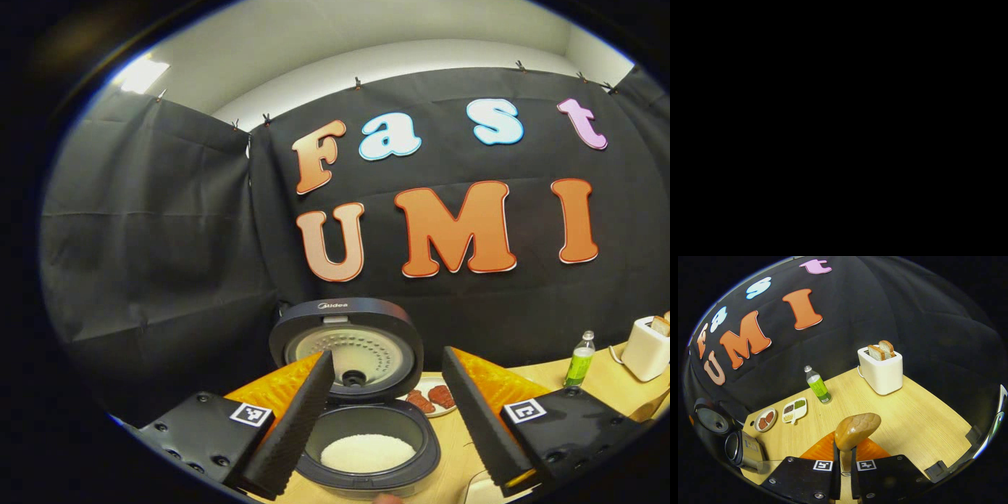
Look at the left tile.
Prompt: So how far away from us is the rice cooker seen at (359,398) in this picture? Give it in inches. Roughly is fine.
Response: 13 in

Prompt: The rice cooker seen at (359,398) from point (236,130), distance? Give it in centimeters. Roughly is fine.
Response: 141 cm

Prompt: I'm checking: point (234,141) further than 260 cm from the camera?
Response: no

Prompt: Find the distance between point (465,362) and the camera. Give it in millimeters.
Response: 107 mm

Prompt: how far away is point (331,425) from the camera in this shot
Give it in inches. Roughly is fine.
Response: 12 in

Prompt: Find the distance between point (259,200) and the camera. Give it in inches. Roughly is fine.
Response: 43 in

